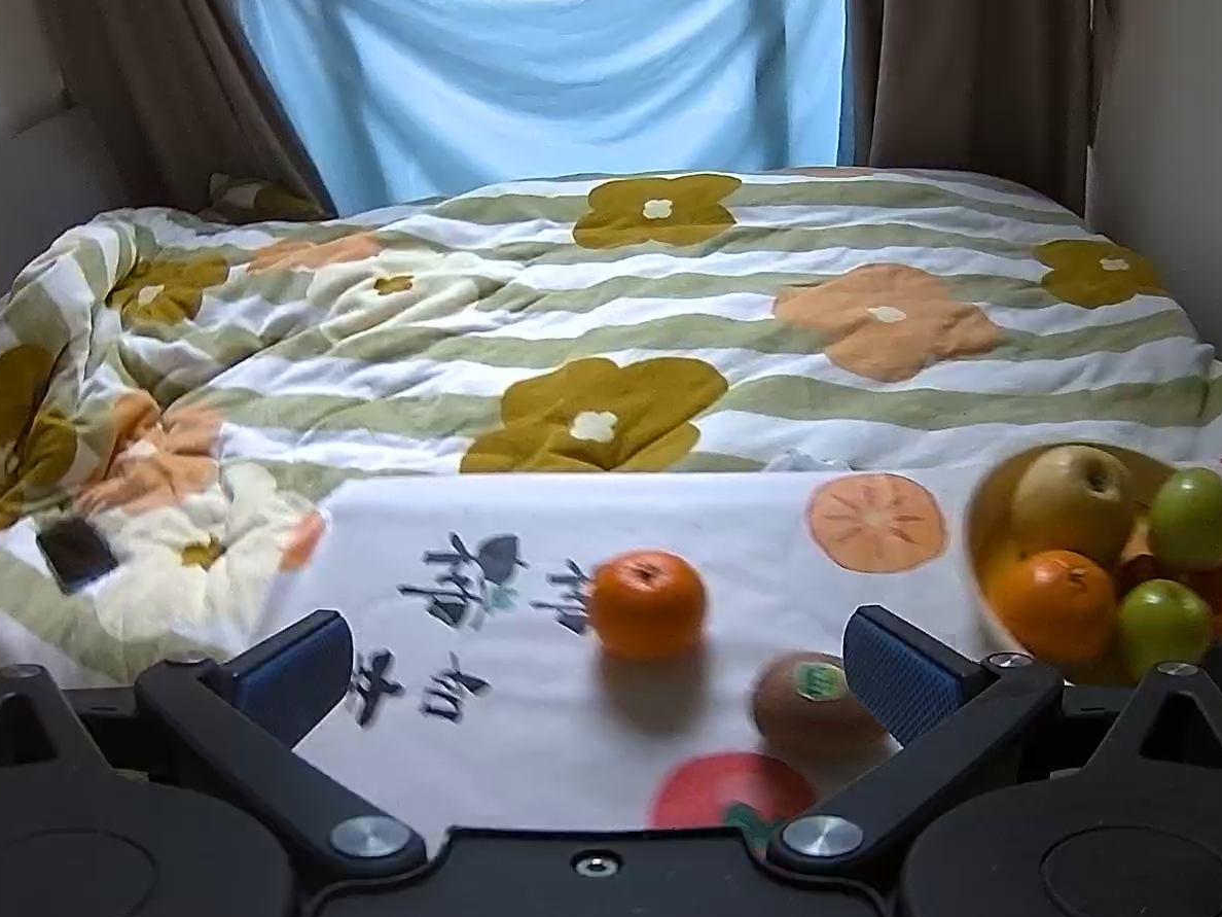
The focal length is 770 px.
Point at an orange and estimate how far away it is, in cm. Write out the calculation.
Pixel: (647, 603)
Endpoints: (588, 605), (705, 605)
Size in pixels = 705 - 588 = 117 px
Physical size ~ 5.5 cm
Distance from the camera = focal length * physical size / size in pixels = 770 * 5.5 / 117 = 36.2 cm
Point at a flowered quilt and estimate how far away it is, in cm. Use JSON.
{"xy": [178, 381], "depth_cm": 99.0}
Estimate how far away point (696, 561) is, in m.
0.41
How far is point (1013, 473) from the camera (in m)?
0.39
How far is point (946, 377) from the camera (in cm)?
81.6
